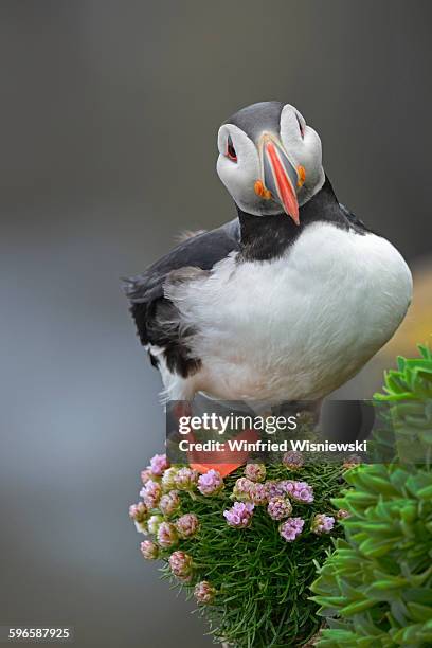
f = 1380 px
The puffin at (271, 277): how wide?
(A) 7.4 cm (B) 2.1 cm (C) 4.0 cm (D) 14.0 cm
D
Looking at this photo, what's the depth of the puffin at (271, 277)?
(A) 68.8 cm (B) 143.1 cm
A
